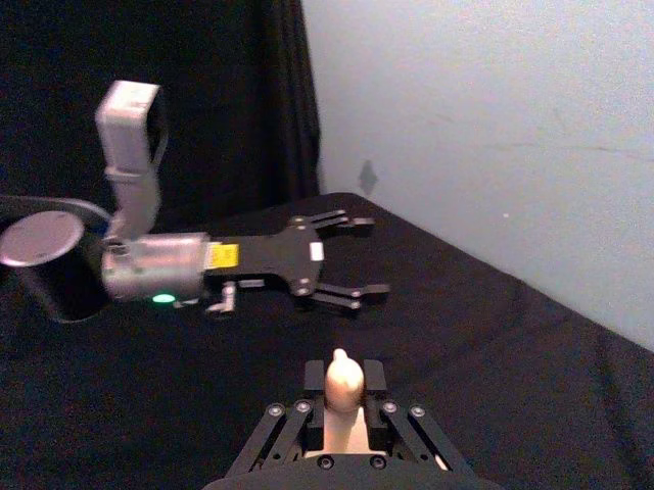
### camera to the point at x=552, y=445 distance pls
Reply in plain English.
The camera sees the point at x=552, y=445 at a depth of 12.0 inches.

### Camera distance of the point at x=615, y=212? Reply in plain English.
From the lens, the point at x=615, y=212 is about 15.1 inches away.

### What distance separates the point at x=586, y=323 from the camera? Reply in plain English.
The distance from the camera to the point at x=586, y=323 is 16.5 inches.

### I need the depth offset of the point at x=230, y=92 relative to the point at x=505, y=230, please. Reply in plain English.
The depth of the point at x=230, y=92 exceeds that of the point at x=505, y=230 by 14.6 inches.

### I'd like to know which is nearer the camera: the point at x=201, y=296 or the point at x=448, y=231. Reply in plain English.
Of the two, the point at x=201, y=296 and the point at x=448, y=231, the one nearest the camera is the point at x=201, y=296.

